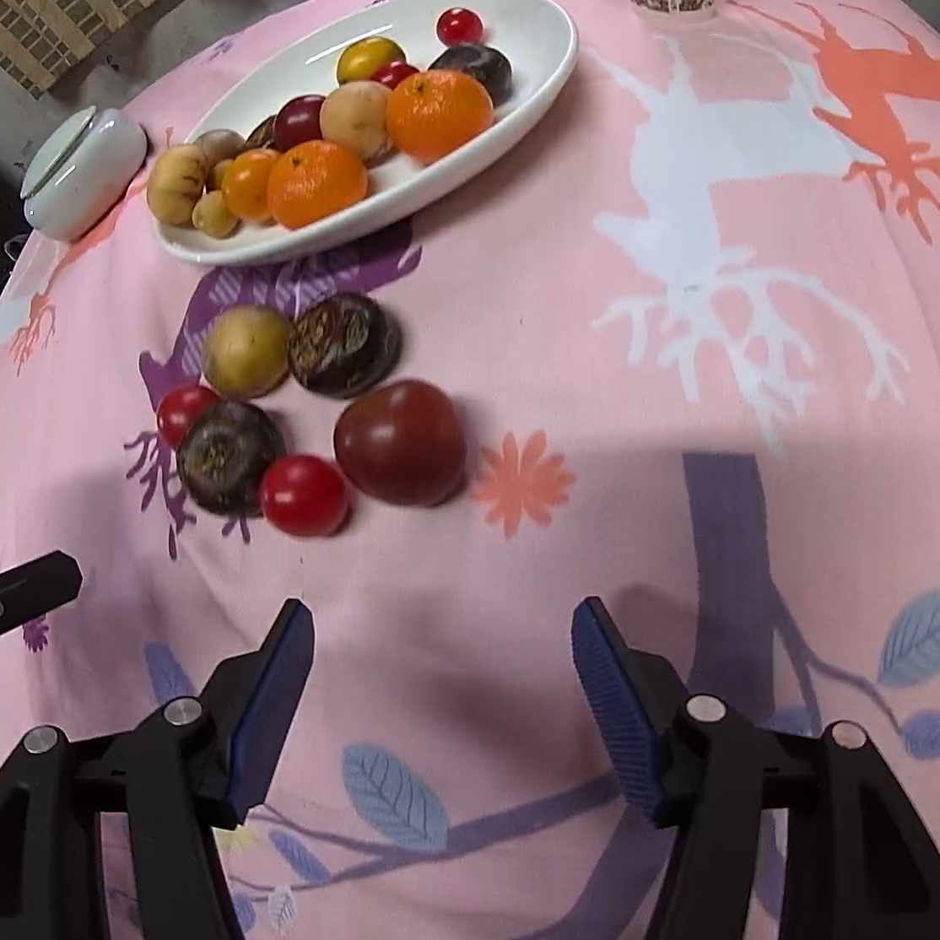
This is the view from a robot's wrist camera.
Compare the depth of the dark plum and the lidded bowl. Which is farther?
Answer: lidded bowl
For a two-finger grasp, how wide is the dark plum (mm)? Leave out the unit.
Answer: 40
